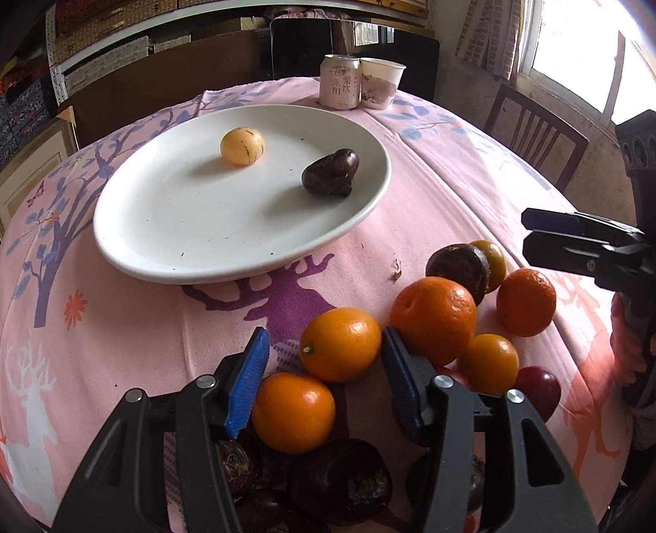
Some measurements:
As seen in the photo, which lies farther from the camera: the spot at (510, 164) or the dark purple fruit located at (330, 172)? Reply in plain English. I'd go with the spot at (510, 164).
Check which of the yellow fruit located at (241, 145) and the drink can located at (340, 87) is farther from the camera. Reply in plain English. The drink can is the farther one.
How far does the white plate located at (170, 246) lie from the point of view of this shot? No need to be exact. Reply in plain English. Roughly 15 centimeters from the viewpoint.
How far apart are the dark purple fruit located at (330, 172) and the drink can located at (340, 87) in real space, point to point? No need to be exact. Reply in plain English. That's roughly 25 centimeters.
